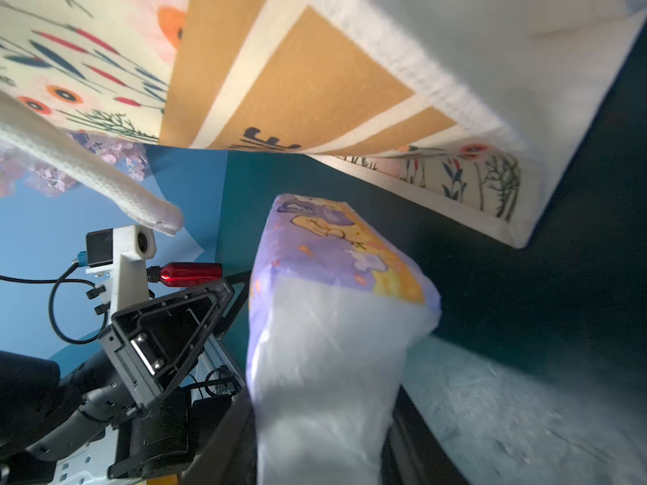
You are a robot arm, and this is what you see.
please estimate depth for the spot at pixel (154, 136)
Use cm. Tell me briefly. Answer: In this image, the depth of the spot at pixel (154, 136) is roughly 14.2 centimeters.
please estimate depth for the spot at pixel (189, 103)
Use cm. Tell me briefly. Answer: In this image, the depth of the spot at pixel (189, 103) is roughly 10.9 centimeters.
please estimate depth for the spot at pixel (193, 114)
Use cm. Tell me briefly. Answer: In this image, the depth of the spot at pixel (193, 114) is roughly 11.8 centimeters.
